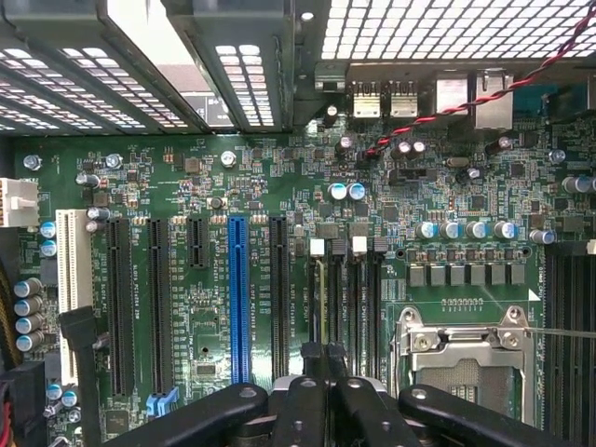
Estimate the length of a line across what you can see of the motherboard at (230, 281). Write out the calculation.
True span ≈ 26.9 cm
Edge pixels: (32, 289), (544, 269)
Span in the image = sqrt((544 - 32)^2 + (289 - 269)^2) = 512 px
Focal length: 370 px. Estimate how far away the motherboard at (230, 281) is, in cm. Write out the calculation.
Depth = focal length * true span / span in the image = 370 * 26.9 / 512 = 19.4 cm
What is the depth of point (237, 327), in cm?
18.7
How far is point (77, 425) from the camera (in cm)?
19.4
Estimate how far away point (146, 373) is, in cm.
19.3
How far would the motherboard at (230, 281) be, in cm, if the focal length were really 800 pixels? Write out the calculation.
Depth = focal length * true span / span in the image = 800 * 26.9 / 512 = 42.0 cm
